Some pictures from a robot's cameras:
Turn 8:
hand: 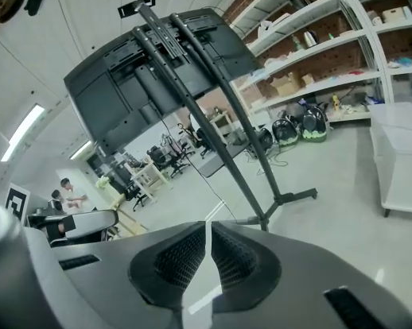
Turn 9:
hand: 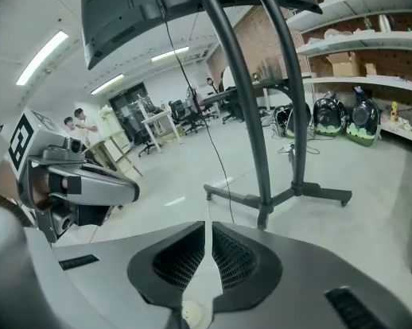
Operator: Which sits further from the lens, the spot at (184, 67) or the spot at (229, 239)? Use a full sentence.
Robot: Between the spot at (229, 239) and the spot at (184, 67), the more distant from the lens is the spot at (184, 67).
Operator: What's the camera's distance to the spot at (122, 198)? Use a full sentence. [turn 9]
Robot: The distance between the camera and the spot at (122, 198) comes out to 0.11 metres.
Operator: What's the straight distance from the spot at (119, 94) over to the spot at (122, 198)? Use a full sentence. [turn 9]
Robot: The distance separating the spot at (119, 94) and the spot at (122, 198) is roughly 6.26 metres.
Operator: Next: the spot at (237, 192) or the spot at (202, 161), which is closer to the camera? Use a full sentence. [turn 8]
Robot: Between the spot at (202, 161) and the spot at (237, 192), the nearer to the camera turns out to be the spot at (237, 192).
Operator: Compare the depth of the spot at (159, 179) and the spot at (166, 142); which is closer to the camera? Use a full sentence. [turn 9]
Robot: Between the spot at (166, 142) and the spot at (159, 179), the nearer to the camera turns out to be the spot at (159, 179).
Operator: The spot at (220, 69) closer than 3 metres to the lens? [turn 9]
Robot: No
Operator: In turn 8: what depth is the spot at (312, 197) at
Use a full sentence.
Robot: The distance between the lens and the spot at (312, 197) is 0.74 metres.
